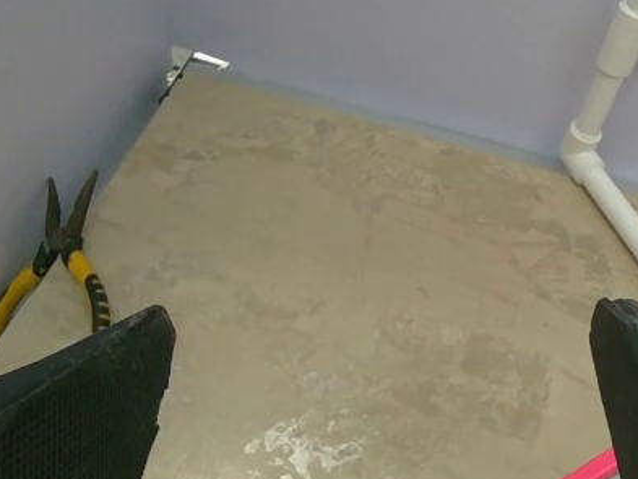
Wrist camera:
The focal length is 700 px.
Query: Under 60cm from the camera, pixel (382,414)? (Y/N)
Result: Y
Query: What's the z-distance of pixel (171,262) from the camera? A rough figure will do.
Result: About 58cm.
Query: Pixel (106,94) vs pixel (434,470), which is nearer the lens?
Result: Pixel (434,470) is closest.
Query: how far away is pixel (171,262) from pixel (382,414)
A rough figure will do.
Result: It comes to 21cm.
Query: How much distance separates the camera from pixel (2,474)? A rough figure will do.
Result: Approximately 9cm.
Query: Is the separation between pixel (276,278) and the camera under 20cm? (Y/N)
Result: N
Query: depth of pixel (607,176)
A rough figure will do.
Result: Approximately 65cm.
